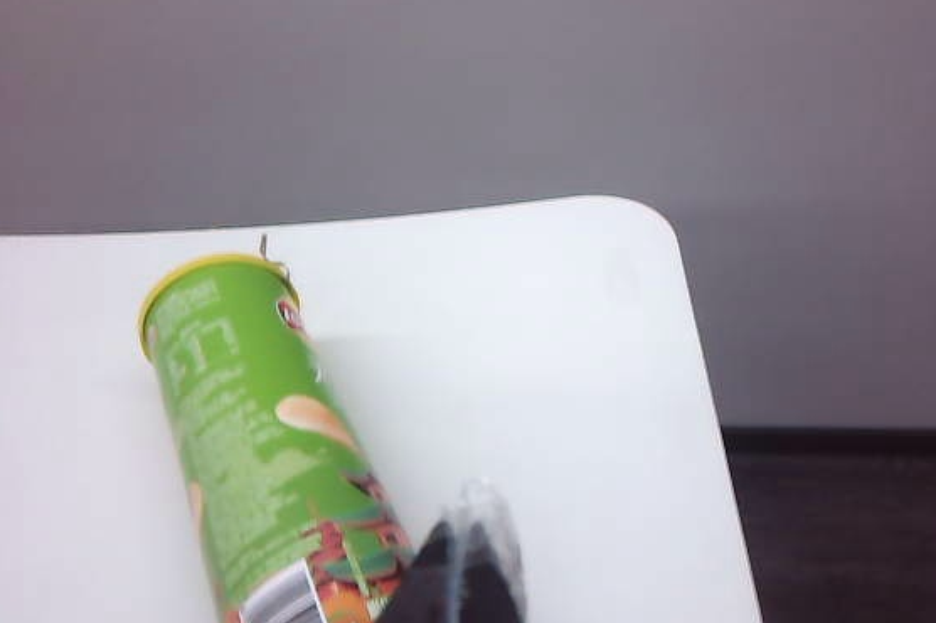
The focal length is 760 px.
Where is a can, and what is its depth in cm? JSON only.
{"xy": [303, 543], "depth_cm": 24.0}
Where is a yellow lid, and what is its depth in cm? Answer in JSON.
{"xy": [275, 268], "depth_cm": 35.9}
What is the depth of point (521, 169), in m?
0.84
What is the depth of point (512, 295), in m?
0.42
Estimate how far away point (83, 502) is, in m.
0.33
